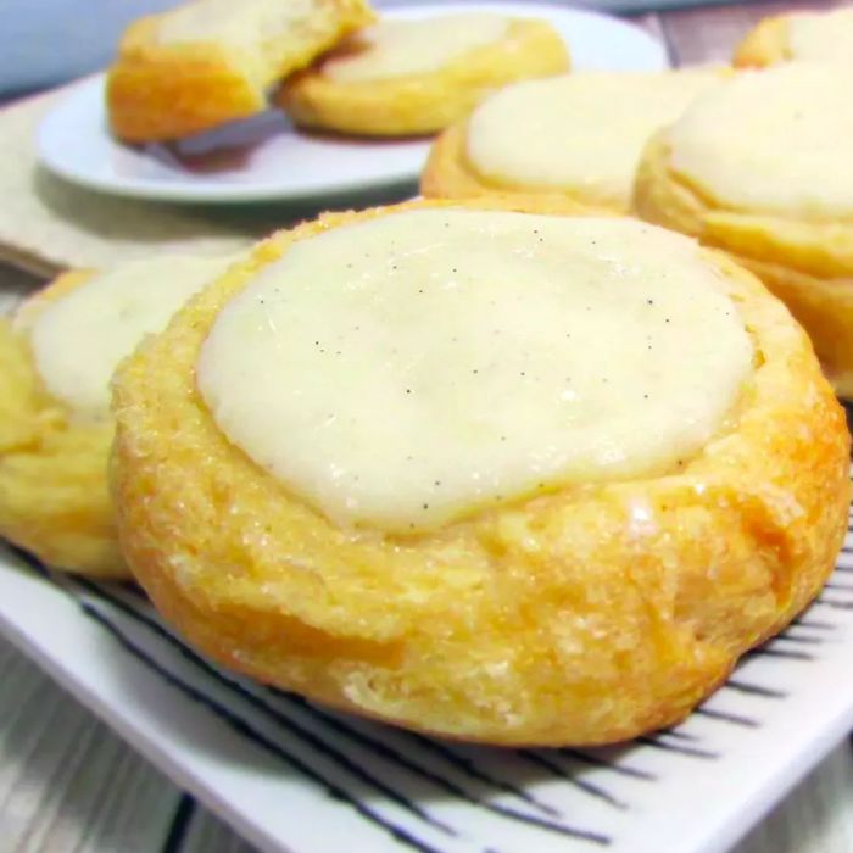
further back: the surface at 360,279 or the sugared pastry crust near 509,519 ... surface at 360,279
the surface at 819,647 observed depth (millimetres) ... 206
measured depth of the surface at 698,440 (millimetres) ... 205
